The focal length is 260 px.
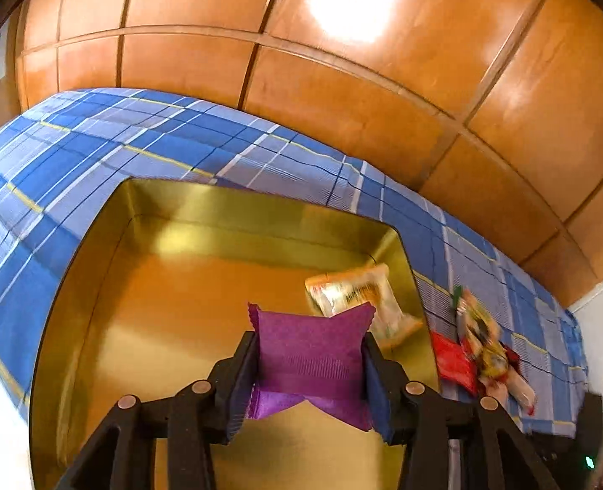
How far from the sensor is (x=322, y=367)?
9.3 cm

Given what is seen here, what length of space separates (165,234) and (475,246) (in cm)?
50.9

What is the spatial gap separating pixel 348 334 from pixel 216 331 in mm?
128

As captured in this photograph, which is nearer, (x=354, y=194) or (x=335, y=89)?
(x=354, y=194)

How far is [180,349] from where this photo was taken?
0.560 feet

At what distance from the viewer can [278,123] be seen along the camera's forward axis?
46.6 centimetres

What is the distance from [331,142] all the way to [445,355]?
1.335ft

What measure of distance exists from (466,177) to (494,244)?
20.1 centimetres

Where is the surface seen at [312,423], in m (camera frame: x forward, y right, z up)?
(0.163, 0.008, -0.135)

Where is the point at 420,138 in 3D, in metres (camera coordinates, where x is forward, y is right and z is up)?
(0.411, 0.215, 0.200)

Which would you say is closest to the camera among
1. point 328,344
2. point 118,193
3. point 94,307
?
point 328,344

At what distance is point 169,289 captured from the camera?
0.20m

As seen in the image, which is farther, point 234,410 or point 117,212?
point 117,212

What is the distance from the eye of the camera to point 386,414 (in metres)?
0.06

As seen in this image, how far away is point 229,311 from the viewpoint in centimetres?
20.4

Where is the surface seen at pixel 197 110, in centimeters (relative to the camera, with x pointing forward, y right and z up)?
(40.2, -18.9, 24.9)

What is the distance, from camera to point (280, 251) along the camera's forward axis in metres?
0.26

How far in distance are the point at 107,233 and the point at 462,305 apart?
0.39 metres

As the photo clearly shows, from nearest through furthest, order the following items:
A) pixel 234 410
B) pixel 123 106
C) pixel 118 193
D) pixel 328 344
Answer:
1. pixel 234 410
2. pixel 328 344
3. pixel 118 193
4. pixel 123 106

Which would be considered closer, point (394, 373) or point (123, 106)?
point (394, 373)

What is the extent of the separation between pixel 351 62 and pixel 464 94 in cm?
20.2

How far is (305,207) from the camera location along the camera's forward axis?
0.24 m

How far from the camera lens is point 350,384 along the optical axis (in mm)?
88
